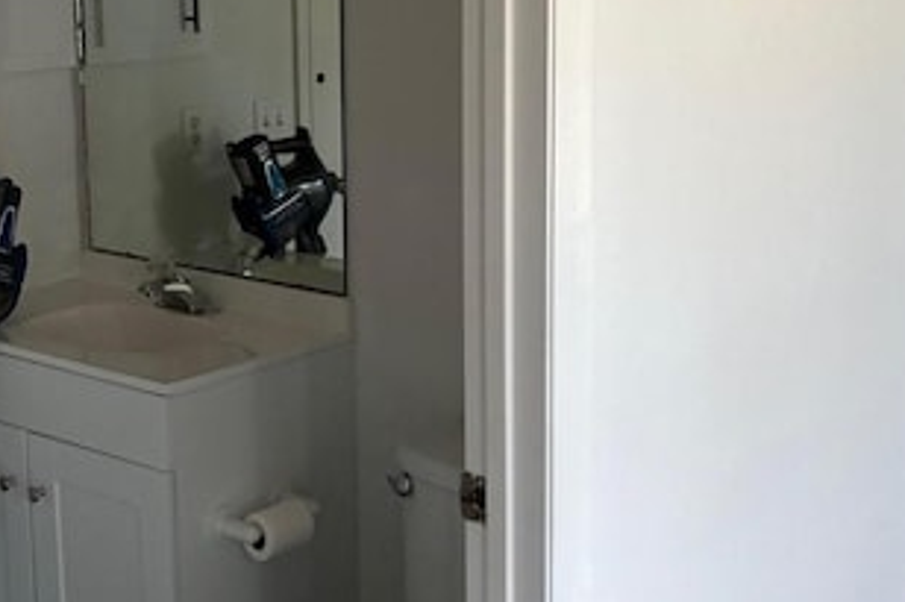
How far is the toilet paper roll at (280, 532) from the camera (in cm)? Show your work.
Edge pixels: (242, 544), (319, 510)
Actual size ≈ 14.3 cm
Size in the image = √((319 - 242)² + (544 - 510)²) = 84 px
Focal length ≈ 1600 px
Depth = focal length × actual size / size in the image = 1600 × 14.3 / 84 = 272.4 cm
